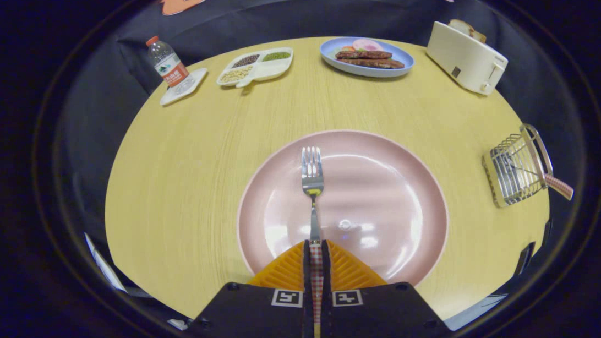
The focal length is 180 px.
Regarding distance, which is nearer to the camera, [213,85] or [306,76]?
[306,76]

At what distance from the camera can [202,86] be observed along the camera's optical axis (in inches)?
13.47

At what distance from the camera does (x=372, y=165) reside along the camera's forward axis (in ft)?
0.61

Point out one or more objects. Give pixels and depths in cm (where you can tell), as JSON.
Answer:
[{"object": "water bottle", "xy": [167, 66]}, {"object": "round wooden table", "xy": [184, 175], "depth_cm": 22.9}, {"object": "metal fork", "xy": [312, 178], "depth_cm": 18.2}, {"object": "red-checked handle", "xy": [559, 186]}, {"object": "cream toaster", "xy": [465, 56]}, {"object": "pink plate", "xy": [393, 197], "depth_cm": 16.6}]

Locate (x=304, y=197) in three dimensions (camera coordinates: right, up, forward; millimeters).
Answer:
(3, -33, 181)

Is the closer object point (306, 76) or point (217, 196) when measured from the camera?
point (217, 196)

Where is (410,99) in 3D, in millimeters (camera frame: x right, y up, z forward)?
(185, 138, 238)

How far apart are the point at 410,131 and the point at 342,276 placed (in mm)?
227

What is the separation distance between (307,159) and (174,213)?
8.41 inches

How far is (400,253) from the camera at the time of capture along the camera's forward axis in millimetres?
137

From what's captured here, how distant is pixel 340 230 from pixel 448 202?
0.468 ft

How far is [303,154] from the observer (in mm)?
192

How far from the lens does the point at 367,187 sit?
17.6 cm

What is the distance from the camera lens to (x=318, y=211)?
17.3 centimetres

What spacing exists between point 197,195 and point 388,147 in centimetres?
25.0

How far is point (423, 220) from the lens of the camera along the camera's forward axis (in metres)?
0.14

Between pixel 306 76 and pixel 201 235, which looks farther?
pixel 306 76

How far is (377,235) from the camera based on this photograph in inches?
5.98
